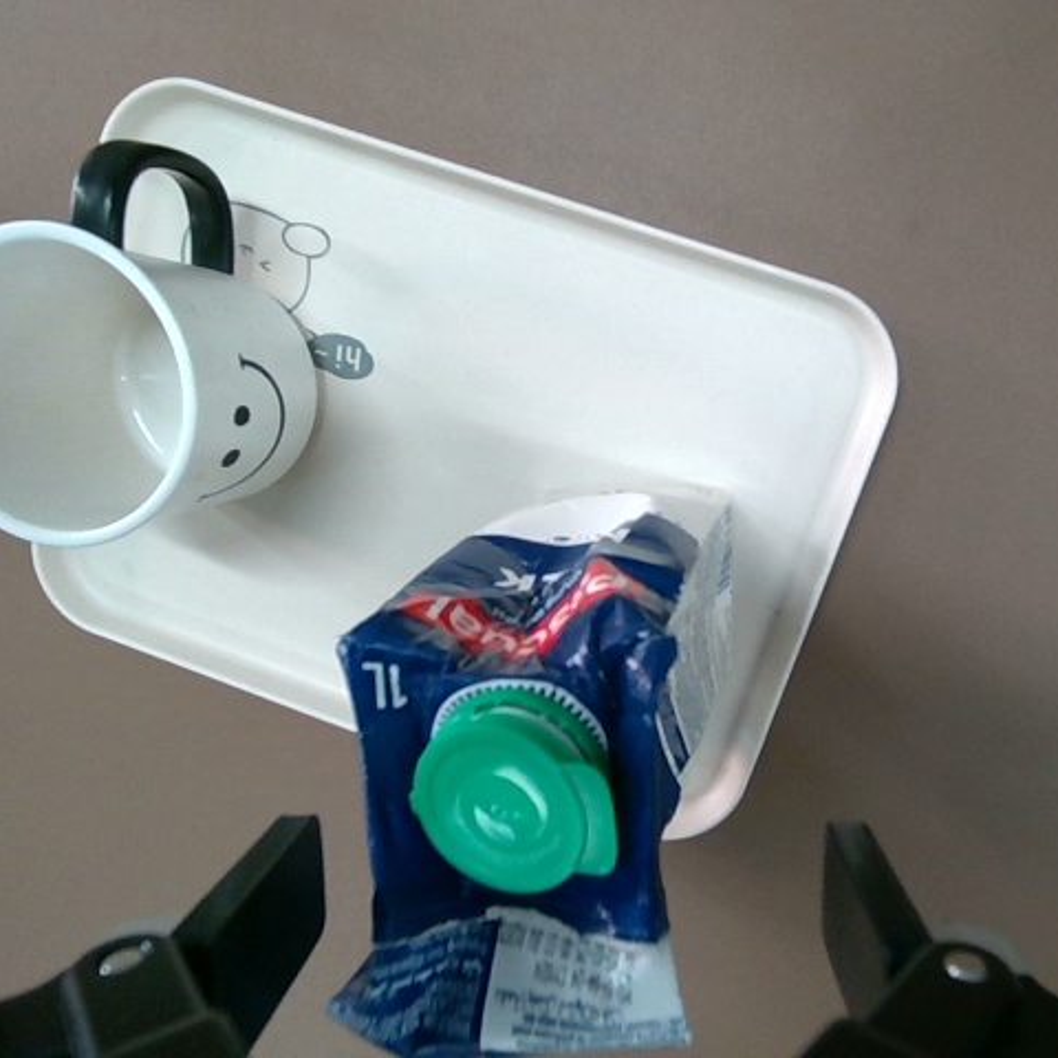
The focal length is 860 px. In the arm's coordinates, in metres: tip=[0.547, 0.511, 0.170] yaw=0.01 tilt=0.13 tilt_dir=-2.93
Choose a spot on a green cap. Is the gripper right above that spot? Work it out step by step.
Green cap: at (512, 799)
Going straight down, the gripper lands at: (581, 842)
Gap right in the image ≈ -0.006 m
Gap up in the image ≈ 0.022 m
Image right, in the arm's axes = (cos(yaw), sin(yaw)) = (cos(0.01), sin(0.01)) = (1.000, 0.010)
Image up, in the arm's axes = (-sin(yaw), cos(yaw)) = (-0.010, 1.000)
Move = gap right * image right + gap up * image up = -0.006 * (1.000, 0.010) + 0.022 * (-0.010, 1.000) = (-0.006, 0.022) m
Target = tip + move = (0.547, 0.511) + (-0.006, 0.022) = (0.541, 0.533) m
Length of the move = sqrt((-0.006)^2 + 0.022^2) = 0.023 m
Lined up (within 0.02 m)? 0.023 >= 0.02, so no
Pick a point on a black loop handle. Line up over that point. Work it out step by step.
Black loop handle: at (115, 164)
Going straight down, the gripper lands at: (581, 842)
Gap right in the image ≈ -0.162 m
Gap up in the image ≈ 0.160 m
Image right, in the arm's axes = (cos(yaw), sin(yaw)) = (cos(0.01), sin(0.01)) = (1.000, 0.010)
Image up, in the arm's axes = (-sin(yaw), cos(yaw)) = (-0.010, 1.000)
Move = gap right * image right + gap up * image up = -0.162 * (1.000, 0.010) + 0.160 * (-0.010, 1.000) = (-0.164, 0.158) m
Target = tip + move = (0.547, 0.511) + (-0.164, 0.158) = (0.383, 0.669) m
Length of the move = sqrt((-0.164)^2 + 0.158^2) = 0.228 m
Lined up before the move (within 0.02 m)? 0.228 >= 0.02, so no
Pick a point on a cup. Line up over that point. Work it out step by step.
Cup: at (115, 391)
Going straight down, the gripper lands at: (581, 842)
Gap right in the image ≈ -0.206 m
Gap up in the image ≈ 0.092 m
Image right, in the arm's axes = (cos(yaw), sin(yaw)) = (cos(0.01), sin(0.01)) = (1.000, 0.010)
Image up, in the arm's axes = (-sin(yaw), cos(yaw)) = (-0.010, 1.000)
Move = gap right * image right + gap up * image up = -0.206 * (1.000, 0.010) + 0.092 * (-0.010, 1.000) = (-0.207, 0.090) m
Target = tip + move = (0.547, 0.511) + (-0.207, 0.090) = (0.340, 0.601) m
Length of the move = sqrt((-0.207)^2 + 0.090^2) = 0.226 m
Lined up before the move (within 0.02 m)? 0.226 >= 0.02, so no
